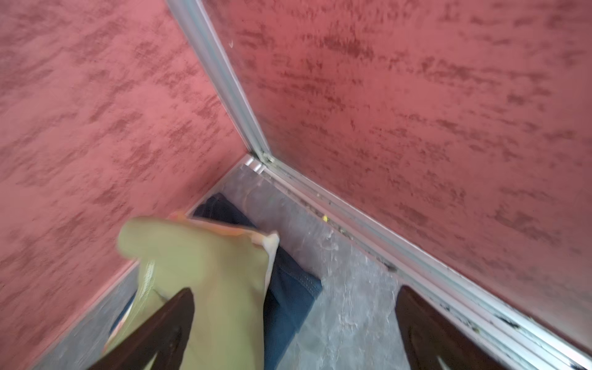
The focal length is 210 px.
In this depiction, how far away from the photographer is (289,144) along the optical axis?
1.284 ft

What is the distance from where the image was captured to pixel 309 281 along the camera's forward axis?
25.0 cm

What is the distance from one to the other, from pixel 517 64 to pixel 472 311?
25.9cm

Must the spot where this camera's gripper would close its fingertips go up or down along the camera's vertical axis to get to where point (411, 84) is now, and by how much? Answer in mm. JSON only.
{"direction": "up", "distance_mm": 118}

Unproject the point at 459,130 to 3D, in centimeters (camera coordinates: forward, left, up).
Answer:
(15.6, -12.5, 3.4)

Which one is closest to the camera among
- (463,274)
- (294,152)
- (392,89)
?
(392,89)

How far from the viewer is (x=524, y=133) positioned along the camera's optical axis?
0.423 ft

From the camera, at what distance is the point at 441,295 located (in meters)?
0.254

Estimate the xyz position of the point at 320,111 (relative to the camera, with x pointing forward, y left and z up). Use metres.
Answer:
(0.259, -0.035, 0.079)

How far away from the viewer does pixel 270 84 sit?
11.64 inches

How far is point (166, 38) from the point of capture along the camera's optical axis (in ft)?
0.957

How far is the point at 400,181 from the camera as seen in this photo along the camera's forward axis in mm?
242

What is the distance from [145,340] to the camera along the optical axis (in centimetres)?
6.5

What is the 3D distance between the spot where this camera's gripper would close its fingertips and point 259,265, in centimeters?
9.5

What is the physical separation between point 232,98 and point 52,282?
386mm

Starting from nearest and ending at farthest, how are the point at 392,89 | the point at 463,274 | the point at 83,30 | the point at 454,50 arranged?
the point at 454,50
the point at 392,89
the point at 83,30
the point at 463,274

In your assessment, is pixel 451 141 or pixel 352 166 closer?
pixel 451 141

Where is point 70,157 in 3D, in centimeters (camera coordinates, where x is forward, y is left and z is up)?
(26.9, 28.8, 2.7)

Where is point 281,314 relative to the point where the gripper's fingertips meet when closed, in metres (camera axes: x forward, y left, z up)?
(0.139, 0.011, -0.090)

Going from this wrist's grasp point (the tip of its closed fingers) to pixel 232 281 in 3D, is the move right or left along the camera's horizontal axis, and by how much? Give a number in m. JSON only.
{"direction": "left", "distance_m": 0.049}

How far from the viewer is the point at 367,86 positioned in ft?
0.611

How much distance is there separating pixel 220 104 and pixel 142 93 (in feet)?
0.404

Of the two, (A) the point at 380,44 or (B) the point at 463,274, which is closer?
(A) the point at 380,44

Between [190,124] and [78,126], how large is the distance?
0.461 ft

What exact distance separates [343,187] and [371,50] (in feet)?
0.736

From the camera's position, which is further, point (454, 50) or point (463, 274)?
point (463, 274)

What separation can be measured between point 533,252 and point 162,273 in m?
0.359
